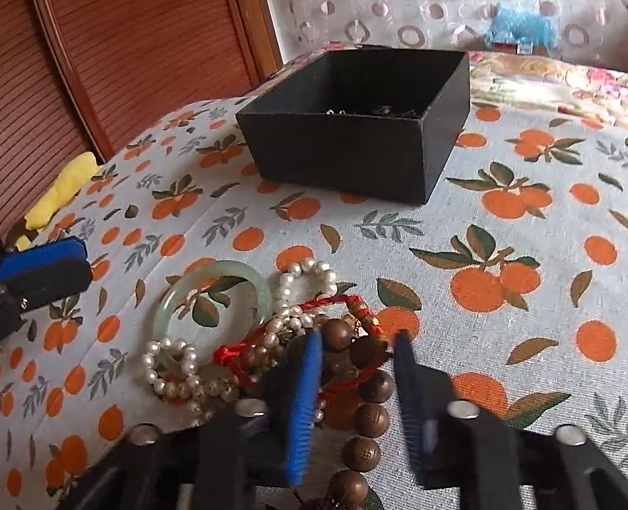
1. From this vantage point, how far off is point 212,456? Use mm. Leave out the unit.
64
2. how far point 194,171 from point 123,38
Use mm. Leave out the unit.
833
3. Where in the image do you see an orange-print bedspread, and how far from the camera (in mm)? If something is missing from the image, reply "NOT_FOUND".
620,233, 146 mm
